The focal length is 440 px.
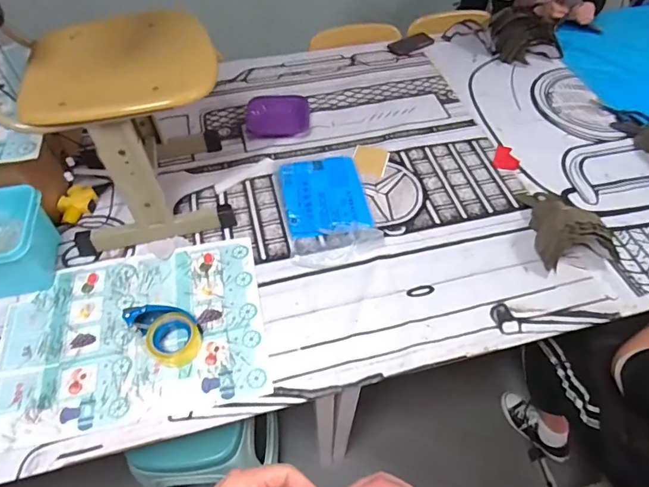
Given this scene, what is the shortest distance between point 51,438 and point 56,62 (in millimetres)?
792

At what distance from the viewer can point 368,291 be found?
101.3 centimetres

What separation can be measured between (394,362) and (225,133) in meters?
0.919

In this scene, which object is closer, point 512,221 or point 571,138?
point 512,221

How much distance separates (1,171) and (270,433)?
1.059m

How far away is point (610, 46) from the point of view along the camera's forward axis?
1.645 m

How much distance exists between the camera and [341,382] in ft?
2.895

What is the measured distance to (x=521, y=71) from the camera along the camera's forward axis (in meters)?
1.579

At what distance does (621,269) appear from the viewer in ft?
3.469

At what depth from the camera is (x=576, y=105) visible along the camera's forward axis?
144.5cm

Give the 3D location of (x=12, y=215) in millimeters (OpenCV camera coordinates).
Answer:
(-824, -74, 1172)

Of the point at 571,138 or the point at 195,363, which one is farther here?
the point at 571,138

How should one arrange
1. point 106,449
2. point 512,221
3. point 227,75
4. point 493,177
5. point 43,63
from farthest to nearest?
1. point 227,75
2. point 493,177
3. point 512,221
4. point 43,63
5. point 106,449

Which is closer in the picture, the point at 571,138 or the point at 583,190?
the point at 583,190

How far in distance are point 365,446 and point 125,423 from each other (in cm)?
89.6

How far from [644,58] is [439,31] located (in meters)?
0.741

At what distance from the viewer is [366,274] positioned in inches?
40.82

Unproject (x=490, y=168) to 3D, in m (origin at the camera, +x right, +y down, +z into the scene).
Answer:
(0.482, -0.216, 1.277)

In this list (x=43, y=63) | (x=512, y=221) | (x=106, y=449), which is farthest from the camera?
(x=512, y=221)

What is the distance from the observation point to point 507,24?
1.611m

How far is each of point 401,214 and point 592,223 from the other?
1.466ft

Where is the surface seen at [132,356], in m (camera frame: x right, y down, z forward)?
(-0.412, 0.243, 0.952)

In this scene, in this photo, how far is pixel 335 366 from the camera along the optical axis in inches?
35.60
